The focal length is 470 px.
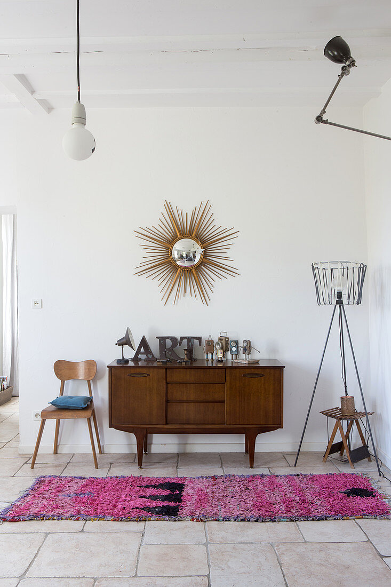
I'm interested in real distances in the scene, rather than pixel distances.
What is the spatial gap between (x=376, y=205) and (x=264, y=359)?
151 centimetres

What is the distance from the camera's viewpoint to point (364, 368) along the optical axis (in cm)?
388

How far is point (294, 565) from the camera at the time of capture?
2246 millimetres

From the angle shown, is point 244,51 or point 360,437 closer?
point 244,51

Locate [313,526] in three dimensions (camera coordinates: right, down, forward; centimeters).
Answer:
(66, 130, 261)

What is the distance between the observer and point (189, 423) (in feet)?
11.4

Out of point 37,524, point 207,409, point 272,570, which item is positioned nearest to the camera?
point 272,570

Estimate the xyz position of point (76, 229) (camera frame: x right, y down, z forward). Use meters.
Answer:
(-0.99, -0.53, 3.89)

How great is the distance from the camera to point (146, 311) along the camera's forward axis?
388cm

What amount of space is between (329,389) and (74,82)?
10.2 ft

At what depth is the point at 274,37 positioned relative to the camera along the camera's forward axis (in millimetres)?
2832

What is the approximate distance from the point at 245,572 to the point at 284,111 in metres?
3.34

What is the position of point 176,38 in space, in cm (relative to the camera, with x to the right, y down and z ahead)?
(-11, -155, 286)

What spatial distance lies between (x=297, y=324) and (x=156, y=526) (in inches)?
76.9

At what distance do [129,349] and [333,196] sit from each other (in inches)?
83.2

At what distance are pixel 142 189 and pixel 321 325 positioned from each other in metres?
1.87

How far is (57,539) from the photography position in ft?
8.15

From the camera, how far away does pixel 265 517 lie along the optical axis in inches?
105

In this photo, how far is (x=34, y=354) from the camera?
388 cm

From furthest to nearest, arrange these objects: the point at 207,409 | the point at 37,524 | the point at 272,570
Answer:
the point at 207,409 → the point at 37,524 → the point at 272,570

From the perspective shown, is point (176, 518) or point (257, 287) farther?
point (257, 287)

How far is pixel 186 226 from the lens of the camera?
391cm

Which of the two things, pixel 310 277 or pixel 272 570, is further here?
pixel 310 277
